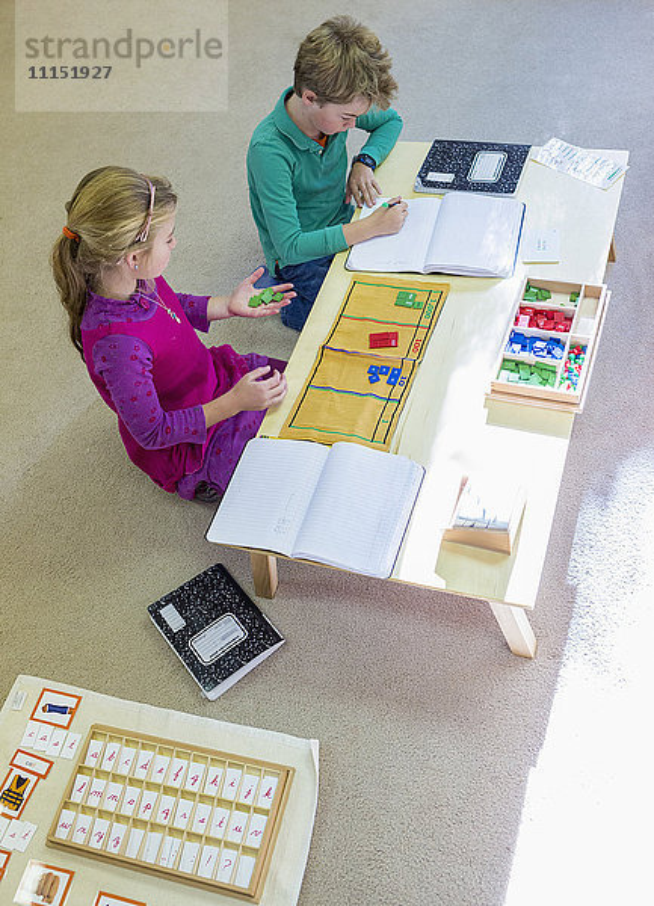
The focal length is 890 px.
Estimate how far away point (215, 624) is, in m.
1.865
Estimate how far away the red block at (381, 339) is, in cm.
173.1
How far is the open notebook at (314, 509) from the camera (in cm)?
155.0
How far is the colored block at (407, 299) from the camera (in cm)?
179.7
